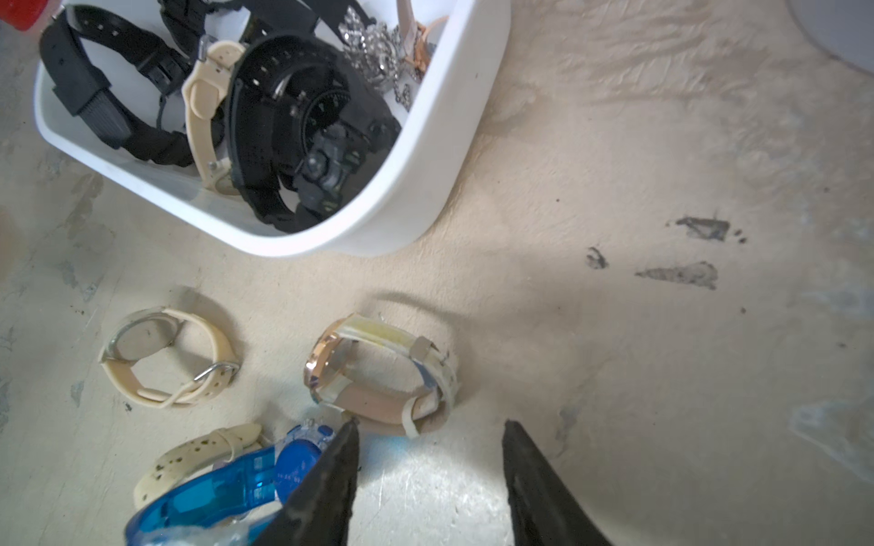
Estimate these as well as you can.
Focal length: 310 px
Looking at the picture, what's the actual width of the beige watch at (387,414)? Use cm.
About 6.2 centimeters, judging by the image.
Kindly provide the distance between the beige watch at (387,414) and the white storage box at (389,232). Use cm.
Just about 7.5 centimeters.
